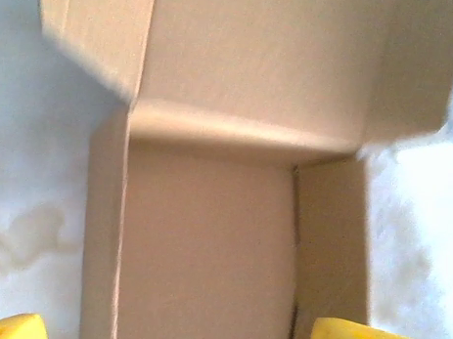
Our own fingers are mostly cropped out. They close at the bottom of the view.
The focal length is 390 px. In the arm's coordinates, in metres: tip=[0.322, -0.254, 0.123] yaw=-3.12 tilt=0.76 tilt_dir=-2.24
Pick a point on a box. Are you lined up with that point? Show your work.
Box: at (258, 69)
Spot straight below the gripper: (62, 285)
Error right in the image ≈ 0.073 m
Error up in the image ≈ 0.103 m
Image right, in the arm's axes = (cos(yaw), sin(yaw)) = (cos(-3.12), sin(-3.12)) = (-1.000, -0.022)
Image up, in the arm's axes = (-sin(yaw), cos(yaw)) = (0.022, -1.000)
Move = error right · image right + error up · image up = 0.073 · (-1.000, -0.022) + 0.103 · (0.022, -1.000) = (-0.071, -0.105) m
New position = tip + move = (0.322, -0.254) + (-0.071, -0.105) = (0.251, -0.359) m
Distance to move = √((-0.071)² + (-0.105)²) = 0.127 m
Lined up (within 0.02 m)? 0.127 ≥ 0.02, so no
